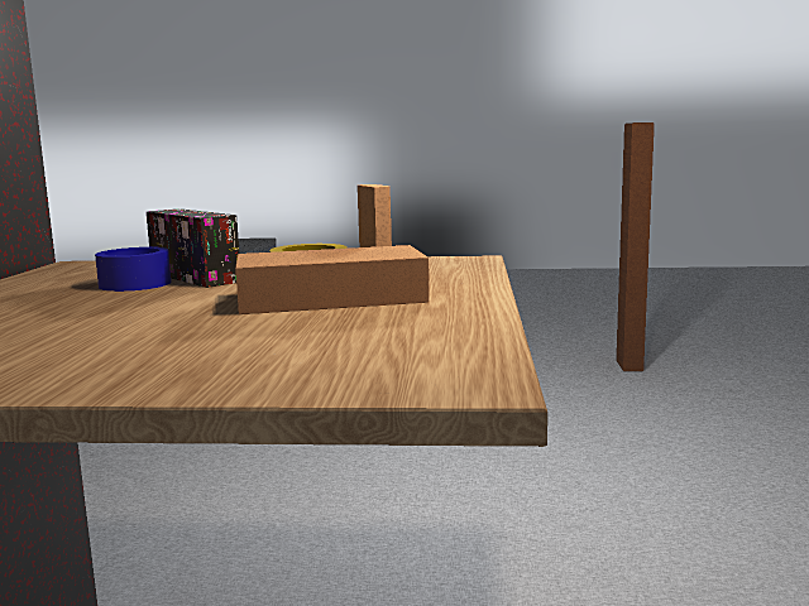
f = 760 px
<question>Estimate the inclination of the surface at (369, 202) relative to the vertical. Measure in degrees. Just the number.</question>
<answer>0</answer>
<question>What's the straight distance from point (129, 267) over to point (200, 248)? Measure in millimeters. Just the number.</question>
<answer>99</answer>
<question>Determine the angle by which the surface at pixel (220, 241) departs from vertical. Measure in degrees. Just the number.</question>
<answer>0</answer>
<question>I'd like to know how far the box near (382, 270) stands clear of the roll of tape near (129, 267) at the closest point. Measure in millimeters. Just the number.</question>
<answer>153</answer>
